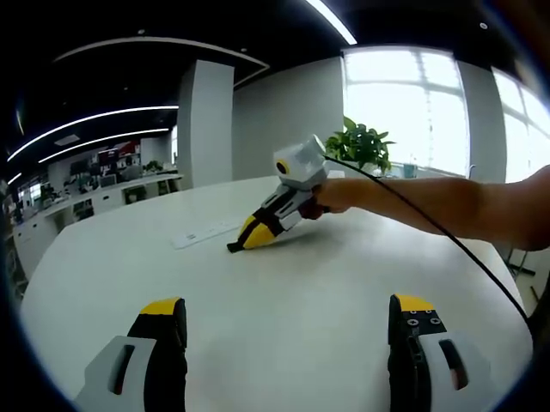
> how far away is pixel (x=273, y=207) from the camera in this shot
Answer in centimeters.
31.2 cm.
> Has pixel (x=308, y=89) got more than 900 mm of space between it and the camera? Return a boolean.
True
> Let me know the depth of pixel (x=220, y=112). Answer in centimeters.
234.2 cm.
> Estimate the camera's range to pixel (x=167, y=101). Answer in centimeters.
317.2 cm.
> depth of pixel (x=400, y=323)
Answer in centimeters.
6.8 cm.
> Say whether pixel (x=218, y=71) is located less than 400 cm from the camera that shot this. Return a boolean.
True
